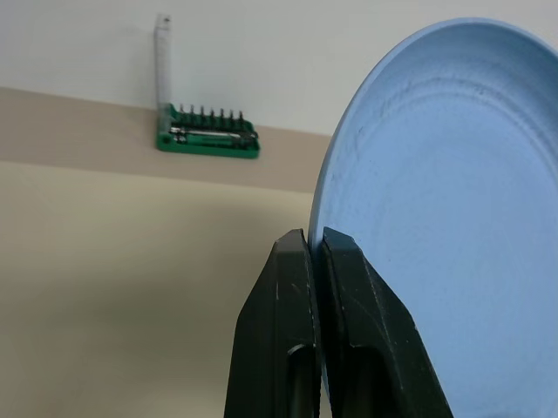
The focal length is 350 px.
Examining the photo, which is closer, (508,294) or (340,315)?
(340,315)

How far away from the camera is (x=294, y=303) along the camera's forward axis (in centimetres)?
6.6

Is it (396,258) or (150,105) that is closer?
(396,258)

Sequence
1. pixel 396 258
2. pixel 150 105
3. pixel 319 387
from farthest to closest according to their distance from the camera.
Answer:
pixel 150 105
pixel 396 258
pixel 319 387

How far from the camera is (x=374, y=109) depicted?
0.127 meters

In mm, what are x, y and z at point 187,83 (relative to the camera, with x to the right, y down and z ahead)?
(-149, -207, 554)

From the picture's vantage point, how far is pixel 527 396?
0.148 m

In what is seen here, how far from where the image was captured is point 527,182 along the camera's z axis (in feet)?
0.546

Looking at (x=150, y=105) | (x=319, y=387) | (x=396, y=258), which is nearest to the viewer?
(x=319, y=387)

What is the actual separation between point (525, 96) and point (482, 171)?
4.6 centimetres

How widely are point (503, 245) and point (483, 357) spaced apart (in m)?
0.050

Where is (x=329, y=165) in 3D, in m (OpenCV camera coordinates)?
(0.015, -0.014, 0.108)

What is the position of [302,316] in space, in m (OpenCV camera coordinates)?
(0.004, 0.020, 0.064)

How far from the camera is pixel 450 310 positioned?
13.6 centimetres

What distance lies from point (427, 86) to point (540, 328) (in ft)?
0.406

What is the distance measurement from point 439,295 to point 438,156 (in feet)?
0.186

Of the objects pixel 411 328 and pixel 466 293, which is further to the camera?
pixel 466 293

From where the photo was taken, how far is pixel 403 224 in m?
0.131

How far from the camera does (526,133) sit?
0.167 meters

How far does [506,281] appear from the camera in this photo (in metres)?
0.151

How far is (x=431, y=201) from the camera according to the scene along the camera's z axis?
0.453 feet

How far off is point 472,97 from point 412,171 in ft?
0.169
